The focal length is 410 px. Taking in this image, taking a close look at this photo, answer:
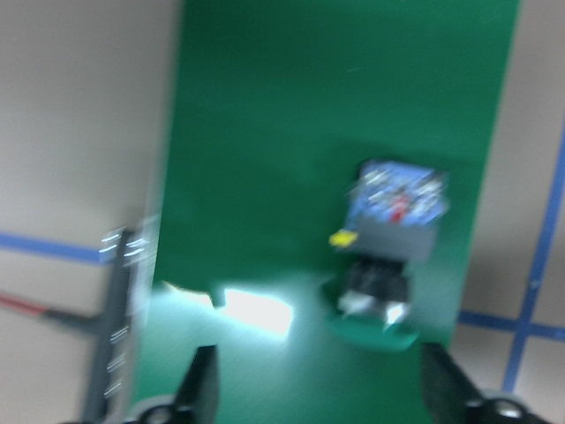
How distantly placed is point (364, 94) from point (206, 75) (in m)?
0.071

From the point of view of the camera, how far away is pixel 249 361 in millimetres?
194

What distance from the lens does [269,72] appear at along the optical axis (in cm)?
18.1

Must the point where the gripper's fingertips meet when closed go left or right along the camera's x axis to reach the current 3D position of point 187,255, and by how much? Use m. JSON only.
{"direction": "left", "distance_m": 0.057}

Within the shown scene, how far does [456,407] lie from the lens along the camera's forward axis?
0.128 m

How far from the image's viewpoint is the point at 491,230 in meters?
0.272

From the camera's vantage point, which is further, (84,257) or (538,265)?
(538,265)

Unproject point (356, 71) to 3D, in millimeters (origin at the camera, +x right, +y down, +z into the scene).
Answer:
(32, -64, 183)

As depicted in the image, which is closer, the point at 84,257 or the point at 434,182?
the point at 434,182

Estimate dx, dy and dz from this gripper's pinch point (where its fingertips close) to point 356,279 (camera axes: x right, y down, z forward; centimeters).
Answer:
(2.0, -2.7, 2.6)

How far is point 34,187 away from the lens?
0.248 m

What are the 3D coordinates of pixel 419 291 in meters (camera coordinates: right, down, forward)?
(0.064, 0.037, 0.194)

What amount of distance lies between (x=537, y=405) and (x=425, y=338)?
0.162 meters

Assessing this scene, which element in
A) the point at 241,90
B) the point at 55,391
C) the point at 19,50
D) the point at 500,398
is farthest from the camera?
the point at 55,391

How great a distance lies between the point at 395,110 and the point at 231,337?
0.424ft

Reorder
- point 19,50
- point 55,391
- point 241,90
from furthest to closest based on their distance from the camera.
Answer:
point 55,391
point 19,50
point 241,90

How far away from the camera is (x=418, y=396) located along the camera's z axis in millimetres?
200

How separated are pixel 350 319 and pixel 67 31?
0.228 m

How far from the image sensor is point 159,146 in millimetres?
251

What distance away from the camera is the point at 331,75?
0.599ft

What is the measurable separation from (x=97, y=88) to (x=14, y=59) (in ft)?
0.164

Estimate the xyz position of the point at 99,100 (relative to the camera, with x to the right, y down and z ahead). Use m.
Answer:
(-0.111, -0.068, 0.246)

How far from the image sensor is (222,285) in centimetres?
19.0

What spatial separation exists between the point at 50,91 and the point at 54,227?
3.22 inches

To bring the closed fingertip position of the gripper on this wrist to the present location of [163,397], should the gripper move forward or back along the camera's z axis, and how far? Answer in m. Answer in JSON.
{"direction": "back", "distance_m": 0.044}

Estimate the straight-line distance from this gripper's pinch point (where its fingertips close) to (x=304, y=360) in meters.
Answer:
0.038

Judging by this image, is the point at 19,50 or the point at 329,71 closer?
the point at 329,71
